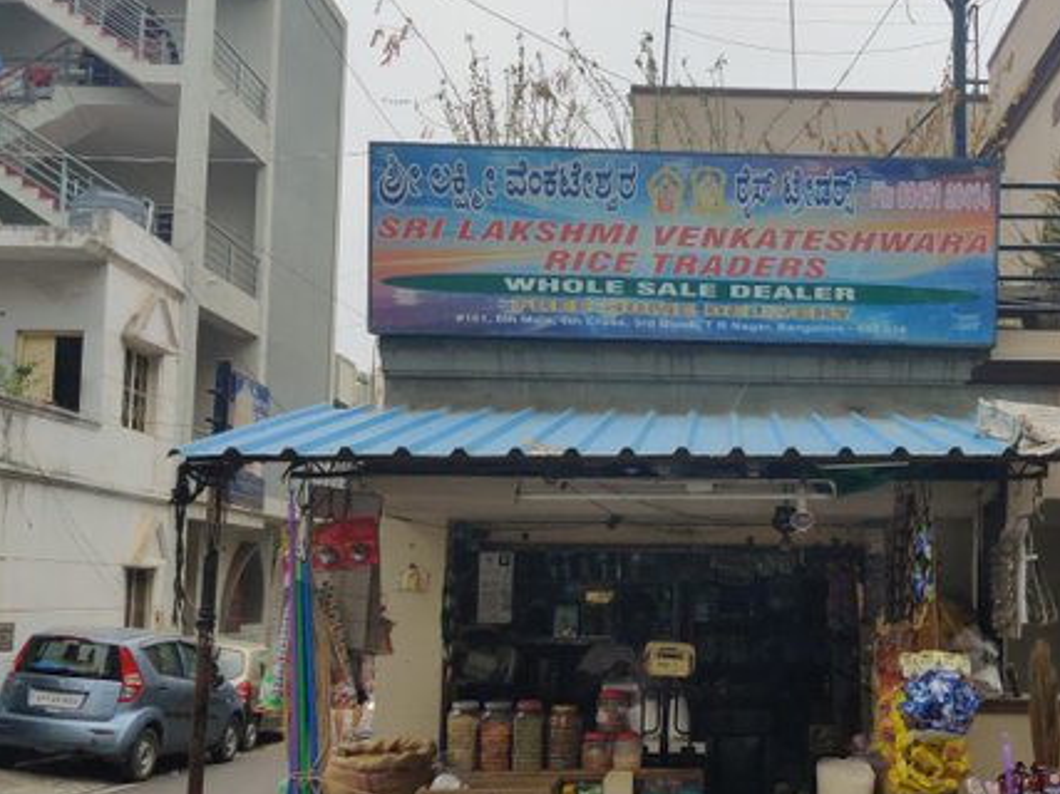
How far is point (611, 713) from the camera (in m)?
7.594
